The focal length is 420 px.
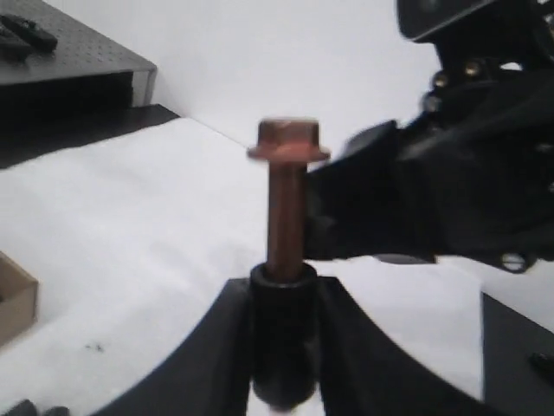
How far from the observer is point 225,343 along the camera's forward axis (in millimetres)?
82

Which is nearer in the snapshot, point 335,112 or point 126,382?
point 126,382

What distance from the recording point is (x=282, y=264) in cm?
10.7

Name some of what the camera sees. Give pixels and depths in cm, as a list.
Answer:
- black sleeve (282, 334): 10.4 cm
- copper bolt (286, 199): 10.4 cm

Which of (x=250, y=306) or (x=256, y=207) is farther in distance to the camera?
(x=256, y=207)

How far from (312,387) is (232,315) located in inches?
1.31

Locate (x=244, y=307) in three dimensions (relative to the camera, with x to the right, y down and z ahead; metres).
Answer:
(-0.006, 0.027, 0.098)

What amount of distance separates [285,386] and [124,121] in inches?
29.47

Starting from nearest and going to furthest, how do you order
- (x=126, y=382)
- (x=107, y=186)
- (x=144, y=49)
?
(x=126, y=382), (x=107, y=186), (x=144, y=49)

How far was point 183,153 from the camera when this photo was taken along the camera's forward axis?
2.468ft

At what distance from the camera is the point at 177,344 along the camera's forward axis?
416mm

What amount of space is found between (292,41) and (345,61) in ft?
0.32

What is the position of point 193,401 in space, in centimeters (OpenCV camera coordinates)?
(-1.2, 3.1, 6.3)

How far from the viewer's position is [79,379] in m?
0.36

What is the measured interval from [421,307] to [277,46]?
455 millimetres

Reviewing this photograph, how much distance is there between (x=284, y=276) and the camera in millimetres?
107

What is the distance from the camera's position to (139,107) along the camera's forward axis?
85.1cm

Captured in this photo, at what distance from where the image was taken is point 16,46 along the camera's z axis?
695 mm
